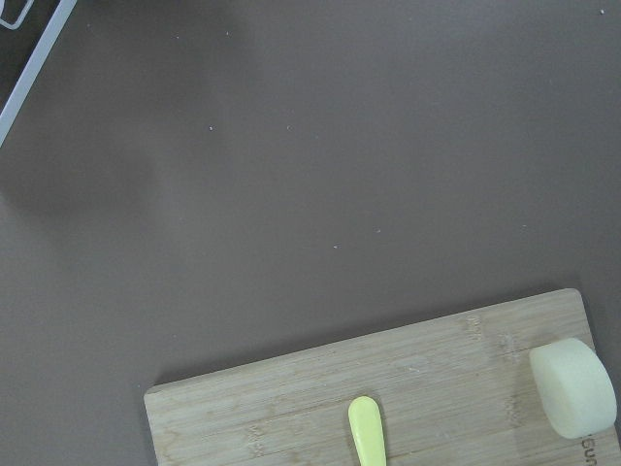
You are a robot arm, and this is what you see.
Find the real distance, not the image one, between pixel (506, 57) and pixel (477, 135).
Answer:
Close to 6.8 centimeters.
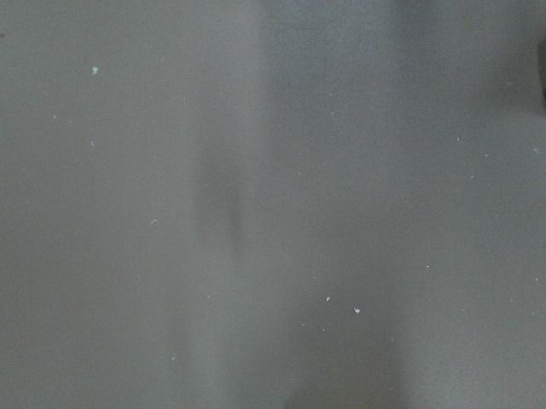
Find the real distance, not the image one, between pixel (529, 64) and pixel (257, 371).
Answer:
Close to 25.9 centimeters.
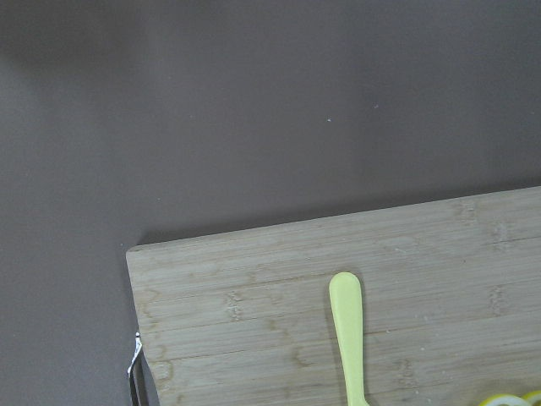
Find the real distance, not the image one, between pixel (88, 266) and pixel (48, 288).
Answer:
Close to 3.5 centimeters.
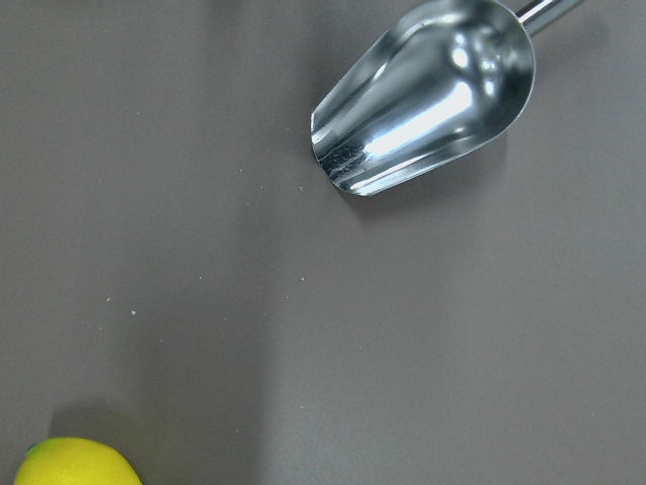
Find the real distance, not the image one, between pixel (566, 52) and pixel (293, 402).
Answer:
Close to 31.8 centimeters.
